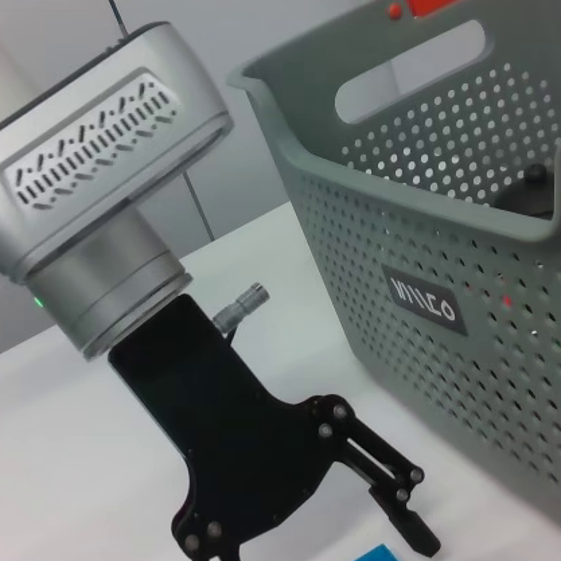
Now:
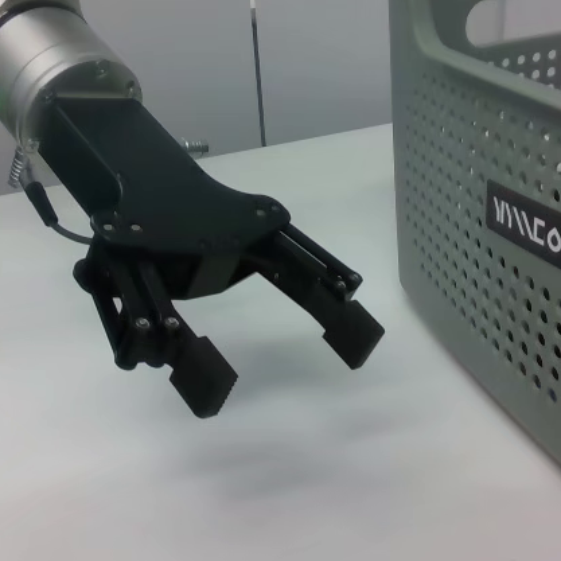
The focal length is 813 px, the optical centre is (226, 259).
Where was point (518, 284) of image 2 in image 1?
[436, 350]
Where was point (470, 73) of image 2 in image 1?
[331, 179]
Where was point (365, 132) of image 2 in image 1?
hidden
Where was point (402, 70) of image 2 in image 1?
[286, 175]
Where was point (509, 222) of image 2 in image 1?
[409, 298]
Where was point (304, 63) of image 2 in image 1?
[225, 153]
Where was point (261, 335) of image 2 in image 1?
hidden
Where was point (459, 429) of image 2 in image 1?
[435, 492]
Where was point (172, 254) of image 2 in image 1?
moved
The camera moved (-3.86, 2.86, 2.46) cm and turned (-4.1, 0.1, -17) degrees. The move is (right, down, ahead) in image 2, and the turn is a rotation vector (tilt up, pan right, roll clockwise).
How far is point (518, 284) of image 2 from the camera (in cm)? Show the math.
Match in image 1: (436, 350)
Lens distortion: small
Corrected for the turn = (436, 350) rotated by (4.1, -0.1, 17) degrees = (406, 349)
Parallax in x = 406 - 518 = -112 px
Pixels from centre = 406 - 226 = 180 px
Depth = (focal length × move right - pixels from centre × move ahead) / parallax = (813 × (-3.86) - 180 × 2.46) / (-112) = (-3138.18 - 442.8) / (-112) = -3580.98 / (-112) = 32.0 cm
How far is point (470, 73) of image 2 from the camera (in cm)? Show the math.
Match in image 1: (331, 179)
Lens distortion: small
Corrected for the turn = (331, 179) rotated by (4.1, -0.1, 17) degrees = (358, 155)
Parallax in x = 358 - 470 = -112 px
Pixels from centre = 358 - 226 = 132 px
Depth = (focal length × move right - pixels from centre × move ahead) / parallax = (813 × (-3.86) - 132 × 2.46) / (-112) = (-3138.18 - 324.72) / (-112) = -3462.9 / (-112) = 30.9 cm
